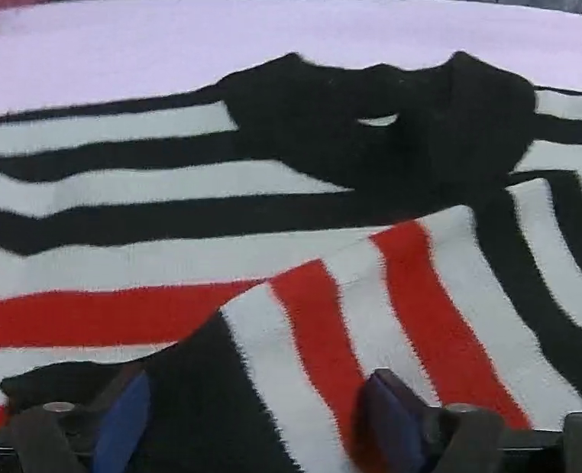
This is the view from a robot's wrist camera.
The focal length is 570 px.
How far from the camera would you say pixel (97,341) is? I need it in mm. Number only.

163

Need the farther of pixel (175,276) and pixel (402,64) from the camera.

pixel (402,64)

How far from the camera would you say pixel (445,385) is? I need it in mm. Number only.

158

